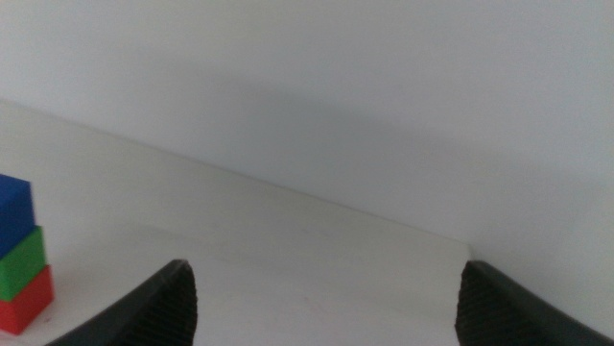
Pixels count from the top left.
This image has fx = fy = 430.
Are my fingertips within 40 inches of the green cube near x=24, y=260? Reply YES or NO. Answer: YES
